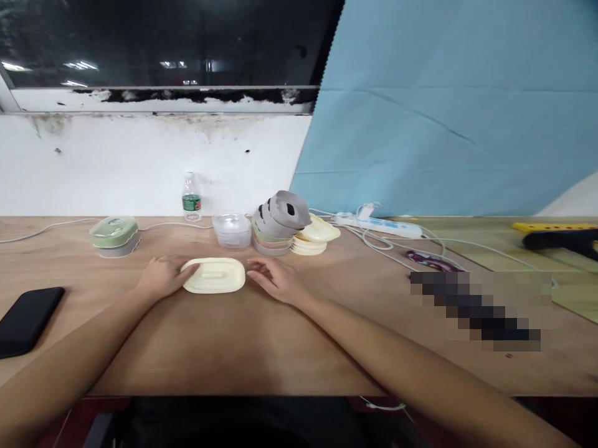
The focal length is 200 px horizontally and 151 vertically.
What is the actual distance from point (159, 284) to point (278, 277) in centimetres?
21.9

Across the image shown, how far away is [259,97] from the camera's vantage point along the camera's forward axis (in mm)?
539

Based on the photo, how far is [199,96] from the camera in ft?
1.55

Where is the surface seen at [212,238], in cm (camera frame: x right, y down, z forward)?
(-25.0, 5.9, 56.9)

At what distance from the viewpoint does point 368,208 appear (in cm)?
82.8

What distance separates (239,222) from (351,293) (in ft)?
1.08

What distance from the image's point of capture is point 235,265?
402mm

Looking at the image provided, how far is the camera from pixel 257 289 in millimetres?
416

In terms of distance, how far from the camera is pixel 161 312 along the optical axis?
0.29 meters

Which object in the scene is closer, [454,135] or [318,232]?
[318,232]

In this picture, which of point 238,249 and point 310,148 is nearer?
point 238,249

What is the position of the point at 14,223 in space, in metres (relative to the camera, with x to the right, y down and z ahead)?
(-0.940, -0.003, 0.357)

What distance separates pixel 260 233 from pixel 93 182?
586 mm

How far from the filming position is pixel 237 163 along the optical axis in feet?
1.98

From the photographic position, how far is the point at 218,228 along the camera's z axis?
1.694 ft

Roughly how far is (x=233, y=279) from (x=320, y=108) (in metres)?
0.61

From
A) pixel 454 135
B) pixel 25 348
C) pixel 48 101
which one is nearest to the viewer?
pixel 25 348

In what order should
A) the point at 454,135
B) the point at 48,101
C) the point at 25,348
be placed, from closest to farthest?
1. the point at 25,348
2. the point at 48,101
3. the point at 454,135

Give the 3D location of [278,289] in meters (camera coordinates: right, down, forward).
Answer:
(-0.035, 0.156, 0.371)

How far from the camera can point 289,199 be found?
0.52 metres

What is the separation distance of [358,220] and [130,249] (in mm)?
748

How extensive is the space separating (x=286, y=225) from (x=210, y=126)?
0.41 m

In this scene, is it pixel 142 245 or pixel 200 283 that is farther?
pixel 142 245
